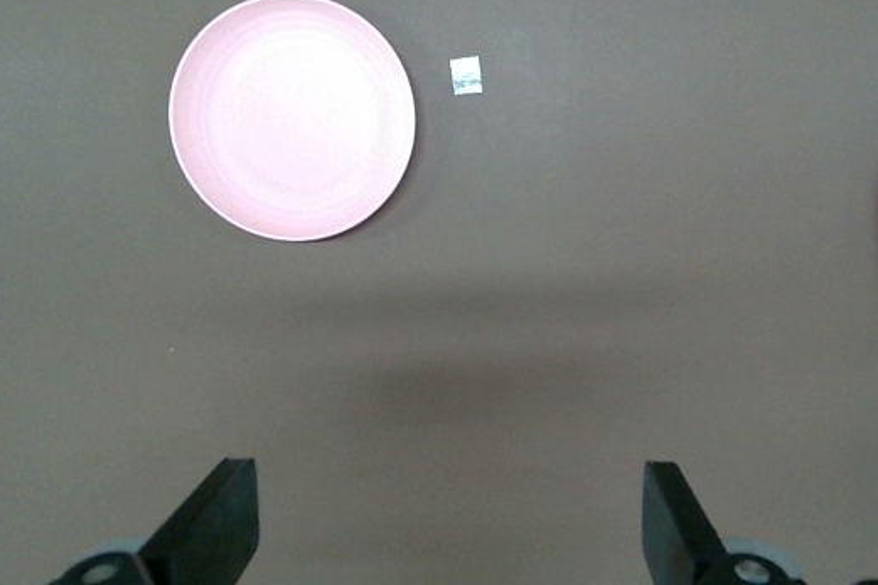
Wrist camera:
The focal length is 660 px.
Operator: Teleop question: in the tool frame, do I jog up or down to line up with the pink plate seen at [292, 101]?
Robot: The gripper should go up.
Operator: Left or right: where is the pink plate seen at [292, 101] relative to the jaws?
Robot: My answer: left.
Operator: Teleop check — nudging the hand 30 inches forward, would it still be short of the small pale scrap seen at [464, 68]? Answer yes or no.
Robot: No.
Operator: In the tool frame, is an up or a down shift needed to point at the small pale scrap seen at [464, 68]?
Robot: The gripper should go up.
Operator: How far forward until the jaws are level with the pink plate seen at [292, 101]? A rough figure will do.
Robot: About 39 centimetres.
